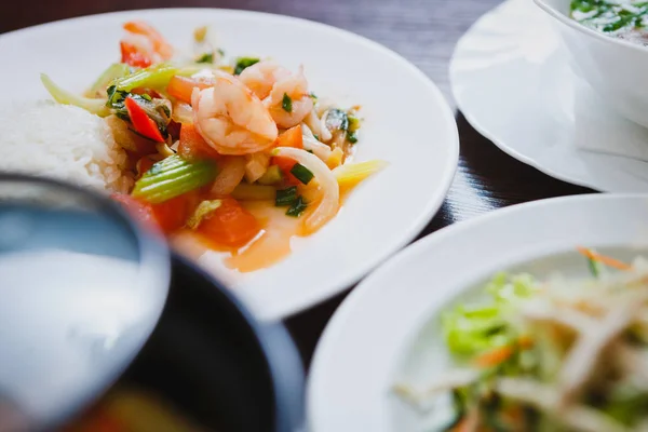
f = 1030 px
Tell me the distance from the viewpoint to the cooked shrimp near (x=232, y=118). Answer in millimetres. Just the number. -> 521
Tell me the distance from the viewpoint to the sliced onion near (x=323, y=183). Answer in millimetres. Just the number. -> 521
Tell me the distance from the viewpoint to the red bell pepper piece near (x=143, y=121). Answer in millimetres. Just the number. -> 543
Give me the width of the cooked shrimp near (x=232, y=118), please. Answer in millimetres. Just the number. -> 34
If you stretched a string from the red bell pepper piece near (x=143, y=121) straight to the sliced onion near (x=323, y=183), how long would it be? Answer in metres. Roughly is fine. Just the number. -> 0.10
